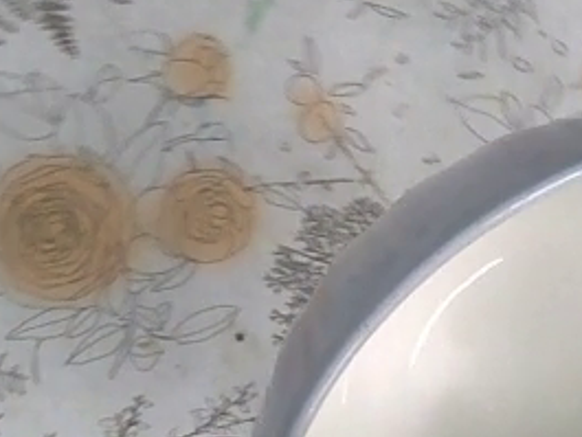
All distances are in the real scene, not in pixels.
spatial distance the spot at pixel (332, 86) to the spot at pixel (23, 47):
8.6cm.
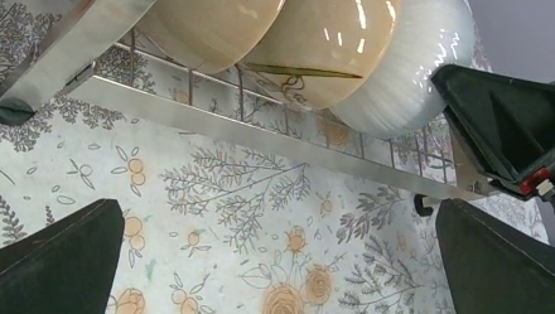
spatial distance the spot at pixel (138, 313) to the spot at pixel (20, 215):
8.4cm.
